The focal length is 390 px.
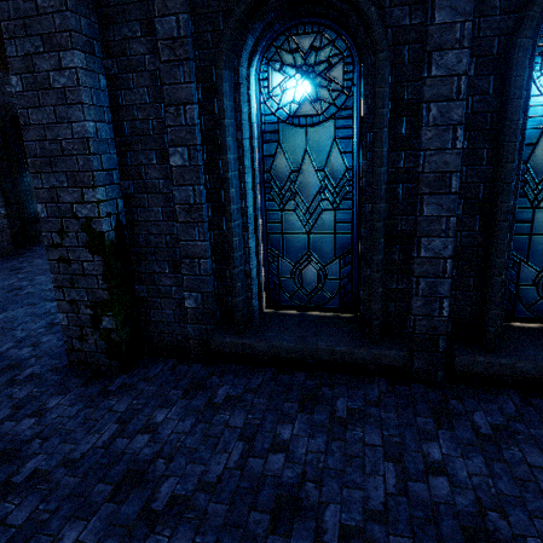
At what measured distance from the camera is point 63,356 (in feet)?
20.0

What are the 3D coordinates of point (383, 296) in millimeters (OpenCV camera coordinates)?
(1395, 308, 4849)

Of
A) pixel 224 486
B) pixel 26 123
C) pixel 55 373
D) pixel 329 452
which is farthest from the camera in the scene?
pixel 55 373

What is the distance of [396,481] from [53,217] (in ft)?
16.3

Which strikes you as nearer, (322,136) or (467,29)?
(467,29)

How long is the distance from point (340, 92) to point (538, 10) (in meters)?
1.98

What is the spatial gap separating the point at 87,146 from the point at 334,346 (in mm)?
3855

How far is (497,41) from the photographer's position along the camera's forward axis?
12.4ft

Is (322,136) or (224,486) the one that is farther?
(322,136)

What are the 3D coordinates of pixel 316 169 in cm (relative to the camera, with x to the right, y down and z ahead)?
(57, -131, 494)

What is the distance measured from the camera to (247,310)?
5264 millimetres

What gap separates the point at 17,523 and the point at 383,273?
4351mm

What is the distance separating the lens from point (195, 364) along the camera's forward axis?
5.69 m

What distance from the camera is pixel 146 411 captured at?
4.71 m

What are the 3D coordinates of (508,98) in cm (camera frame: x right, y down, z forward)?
(233, -170, 376)

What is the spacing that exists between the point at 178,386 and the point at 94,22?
4.68 metres

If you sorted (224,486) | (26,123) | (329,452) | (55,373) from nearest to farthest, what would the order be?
(224,486), (329,452), (26,123), (55,373)

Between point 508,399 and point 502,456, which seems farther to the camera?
point 508,399

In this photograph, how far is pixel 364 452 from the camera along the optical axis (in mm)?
3974

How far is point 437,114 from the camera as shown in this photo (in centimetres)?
404

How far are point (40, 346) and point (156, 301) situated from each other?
2.44m

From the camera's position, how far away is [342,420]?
4.44m

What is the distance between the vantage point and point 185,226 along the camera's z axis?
5087 millimetres
